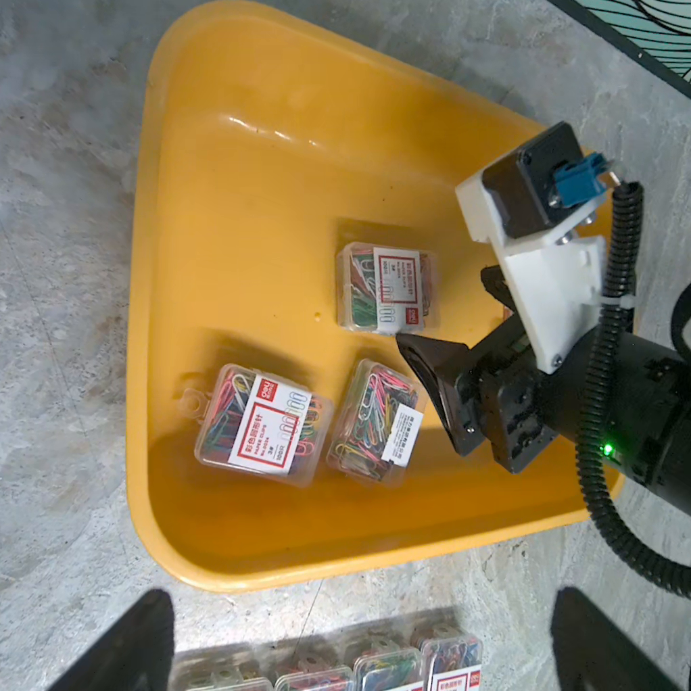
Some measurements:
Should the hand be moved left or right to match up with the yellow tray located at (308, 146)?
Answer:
Left.
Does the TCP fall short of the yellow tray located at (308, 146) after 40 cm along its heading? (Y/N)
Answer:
N.
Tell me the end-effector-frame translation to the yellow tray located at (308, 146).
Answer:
Left 3.3 cm, up 6.4 cm, forward 25.3 cm.
